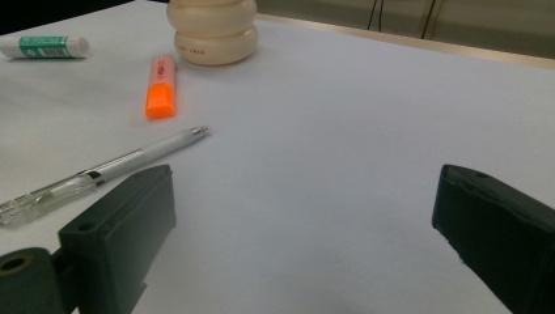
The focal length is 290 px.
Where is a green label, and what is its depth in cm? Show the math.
Pixel: (43, 46)
Edges: (20, 47), (66, 47)
Size in the image = 66 − 20 = 46 px
True size ≈ 5.6 cm
Distance = focal length × true size ÷ size in the image = 290 × 5.6 ÷ 46 = 35.3 cm
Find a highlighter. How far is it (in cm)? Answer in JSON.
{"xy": [161, 85], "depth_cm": 26.8}
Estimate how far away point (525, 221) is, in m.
0.056
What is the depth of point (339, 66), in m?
0.326
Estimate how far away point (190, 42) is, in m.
0.315
